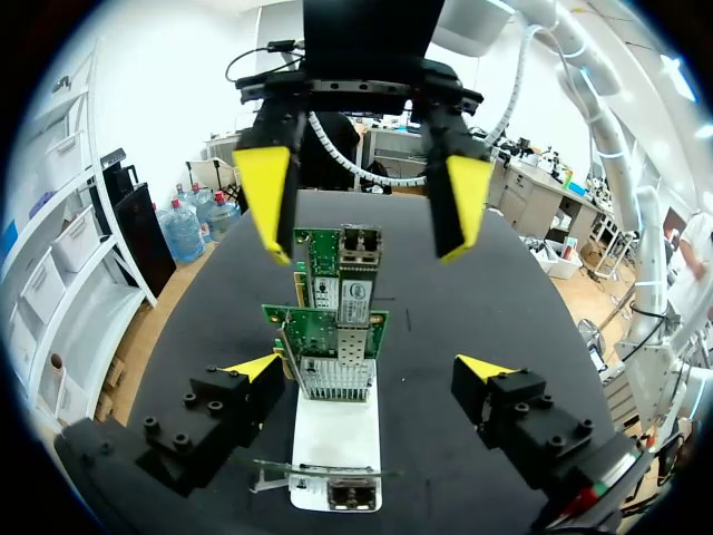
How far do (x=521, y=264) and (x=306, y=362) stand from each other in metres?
0.479

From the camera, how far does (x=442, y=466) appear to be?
16.1cm

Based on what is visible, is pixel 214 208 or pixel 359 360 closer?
pixel 359 360

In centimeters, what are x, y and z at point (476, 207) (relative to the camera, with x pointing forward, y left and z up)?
(8.3, -4.3, 2.6)

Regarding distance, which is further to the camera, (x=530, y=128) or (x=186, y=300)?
(x=530, y=128)

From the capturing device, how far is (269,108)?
85 mm

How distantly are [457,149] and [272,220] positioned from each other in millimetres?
81

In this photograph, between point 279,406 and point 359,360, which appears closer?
point 359,360

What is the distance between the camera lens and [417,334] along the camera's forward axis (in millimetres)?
287

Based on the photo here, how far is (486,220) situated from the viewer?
563 millimetres

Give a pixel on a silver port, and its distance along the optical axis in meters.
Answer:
(352, 343), 0.128 meters

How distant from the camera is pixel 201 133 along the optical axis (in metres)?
1.700

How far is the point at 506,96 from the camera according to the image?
1.916 m

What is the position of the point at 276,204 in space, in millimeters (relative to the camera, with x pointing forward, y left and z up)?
(77, 32, 24)

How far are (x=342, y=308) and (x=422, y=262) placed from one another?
1.024 ft

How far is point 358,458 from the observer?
16.5 cm

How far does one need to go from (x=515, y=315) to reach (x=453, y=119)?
1.092ft

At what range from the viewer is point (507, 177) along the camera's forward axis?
1.704 metres
